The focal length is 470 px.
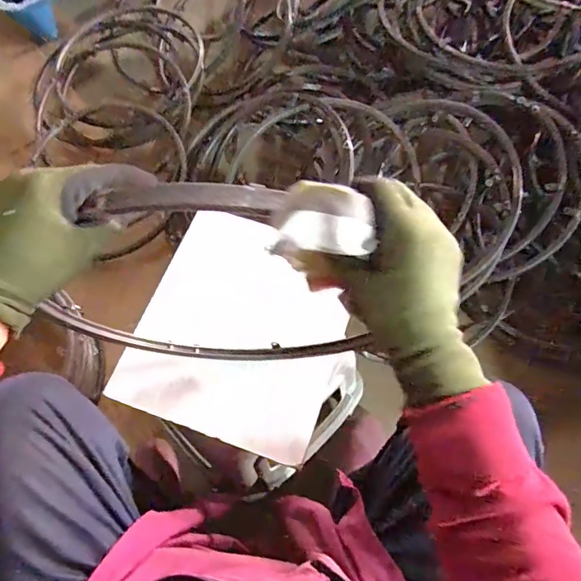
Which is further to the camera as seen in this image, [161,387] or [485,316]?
[485,316]

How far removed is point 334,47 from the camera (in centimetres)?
125.5

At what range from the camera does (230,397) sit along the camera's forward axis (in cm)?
63.7

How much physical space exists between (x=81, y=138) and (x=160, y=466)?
865 mm

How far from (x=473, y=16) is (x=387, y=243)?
1271 millimetres

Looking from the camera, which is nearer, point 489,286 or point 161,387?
point 161,387

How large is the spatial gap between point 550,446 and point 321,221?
3.210 feet

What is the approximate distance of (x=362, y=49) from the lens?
124.9 cm

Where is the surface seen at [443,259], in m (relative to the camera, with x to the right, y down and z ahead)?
(0.099, -0.020, 0.304)

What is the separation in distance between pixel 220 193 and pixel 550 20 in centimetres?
114.3

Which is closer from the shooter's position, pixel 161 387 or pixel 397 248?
pixel 397 248

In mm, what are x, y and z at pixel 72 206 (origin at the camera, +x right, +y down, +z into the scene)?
(-138, -53, 295)

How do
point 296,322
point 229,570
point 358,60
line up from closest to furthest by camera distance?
1. point 229,570
2. point 296,322
3. point 358,60

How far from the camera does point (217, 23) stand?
1412 millimetres

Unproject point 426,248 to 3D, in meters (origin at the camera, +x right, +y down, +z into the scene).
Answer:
(0.087, -0.027, 0.299)

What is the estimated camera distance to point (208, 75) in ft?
4.128

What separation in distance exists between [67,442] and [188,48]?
1.180 m

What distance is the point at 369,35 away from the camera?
123.4 cm

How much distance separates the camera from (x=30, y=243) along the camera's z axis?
0.945 feet

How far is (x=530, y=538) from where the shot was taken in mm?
257

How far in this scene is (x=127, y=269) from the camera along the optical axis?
3.430ft

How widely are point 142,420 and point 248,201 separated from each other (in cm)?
73.7

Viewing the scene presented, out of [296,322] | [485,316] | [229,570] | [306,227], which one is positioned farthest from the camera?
[485,316]
